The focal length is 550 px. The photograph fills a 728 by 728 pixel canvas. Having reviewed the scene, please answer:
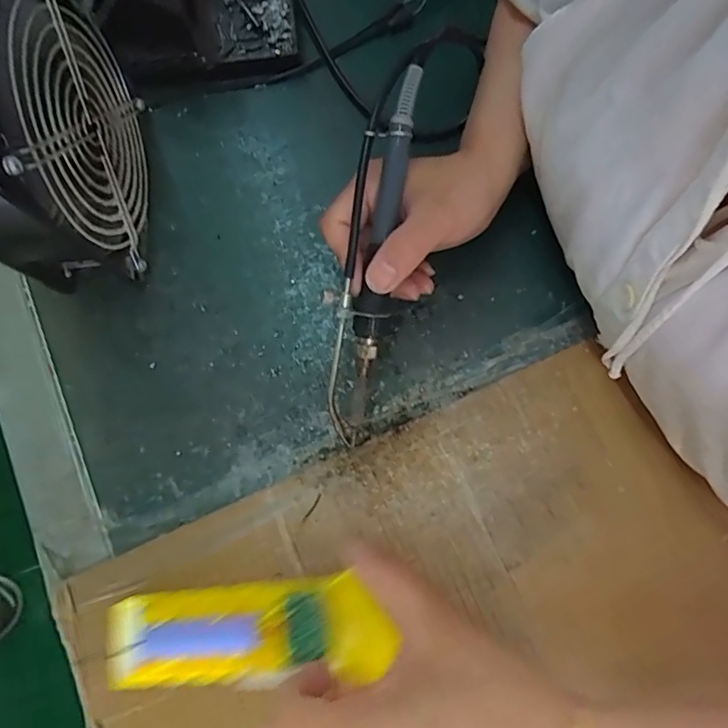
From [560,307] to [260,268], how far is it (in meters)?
0.20

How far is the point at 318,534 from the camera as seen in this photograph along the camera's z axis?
327mm

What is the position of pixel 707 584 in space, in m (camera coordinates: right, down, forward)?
(0.192, 0.123, 0.305)

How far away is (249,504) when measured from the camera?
1.091 feet

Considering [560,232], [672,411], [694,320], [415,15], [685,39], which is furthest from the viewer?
[415,15]

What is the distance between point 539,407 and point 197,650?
0.756 feet

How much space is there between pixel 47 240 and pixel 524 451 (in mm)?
292

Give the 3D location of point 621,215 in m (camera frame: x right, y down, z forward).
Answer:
(0.119, -0.069, 0.246)

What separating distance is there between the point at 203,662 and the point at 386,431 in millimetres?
153

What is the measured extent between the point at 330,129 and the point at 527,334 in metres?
0.20

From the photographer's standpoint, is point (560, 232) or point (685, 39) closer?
point (685, 39)

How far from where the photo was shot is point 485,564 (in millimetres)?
320

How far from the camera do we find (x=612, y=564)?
1.028ft

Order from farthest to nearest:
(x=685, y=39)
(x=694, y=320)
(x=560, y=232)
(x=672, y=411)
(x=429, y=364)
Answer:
(x=429, y=364), (x=560, y=232), (x=672, y=411), (x=694, y=320), (x=685, y=39)

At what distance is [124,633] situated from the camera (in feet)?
1.00

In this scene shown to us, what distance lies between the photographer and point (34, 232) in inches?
11.23

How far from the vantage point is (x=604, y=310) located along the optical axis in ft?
0.94

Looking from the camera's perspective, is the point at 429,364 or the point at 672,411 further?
the point at 429,364

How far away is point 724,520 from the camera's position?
309mm

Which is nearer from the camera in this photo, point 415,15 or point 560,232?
point 560,232

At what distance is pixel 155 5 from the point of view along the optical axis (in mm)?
324

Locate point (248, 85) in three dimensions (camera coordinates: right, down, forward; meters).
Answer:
(-0.083, -0.199, 0.385)

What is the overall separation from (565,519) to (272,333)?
214 millimetres
